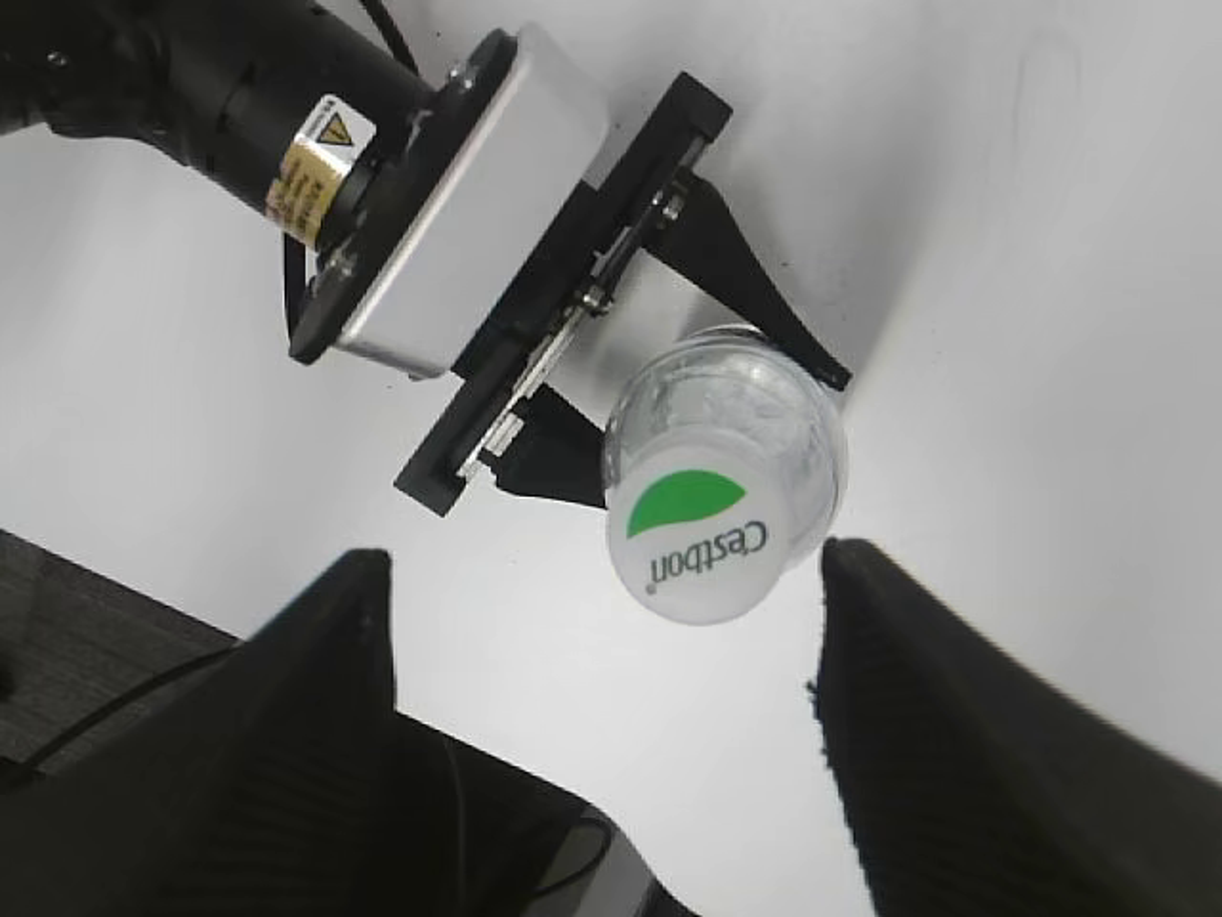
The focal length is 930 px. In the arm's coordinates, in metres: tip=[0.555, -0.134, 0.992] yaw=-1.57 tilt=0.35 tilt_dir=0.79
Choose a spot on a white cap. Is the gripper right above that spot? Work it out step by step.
White cap: at (697, 516)
Where the gripper would land: (653, 544)
Error right in the picture: about 0.007 m
Error up in the picture: about 0.005 m
Picture right, in the arm's axes = (cos(yaw), sin(yaw)) = (cos(-1.57), sin(-1.57)) = (0.001, -1.000)
Picture up, in the arm's axes = (-sin(yaw), cos(yaw)) = (1.000, 0.001)
Move = error right * picture right + error up * picture up = 0.007 * (0.001, -1.000) + 0.005 * (1.000, 0.001) = (0.005, -0.007) m
Target = tip + move = (0.555, -0.134) + (0.005, -0.007) = (0.560, -0.141) m
Length of the move = sqrt(0.005^2 + (-0.007)^2) = 0.009 m
Lined up (within 0.02 m)? 0.009 < 0.02, so yes
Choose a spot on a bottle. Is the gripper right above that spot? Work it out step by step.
Bottle: at (722, 449)
Where the gripper would land: (653, 544)
Error right in the picture: about 0.010 m
Error up in the picture: about 0.015 m
Picture right, in the arm's axes = (cos(yaw), sin(yaw)) = (cos(-1.57), sin(-1.57)) = (0.001, -1.000)
Picture up, in the arm's axes = (-sin(yaw), cos(yaw)) = (1.000, 0.001)
Move = error right * picture right + error up * picture up = 0.010 * (0.001, -1.000) + 0.015 * (1.000, 0.001) = (0.015, -0.010) m
Target = tip + move = (0.555, -0.134) + (0.015, -0.010) = (0.570, -0.144) m
Length of the move = sqrt(0.015^2 + (-0.010)^2) = 0.018 m
Lined up (within 0.02 m)? 0.018 < 0.02, so yes
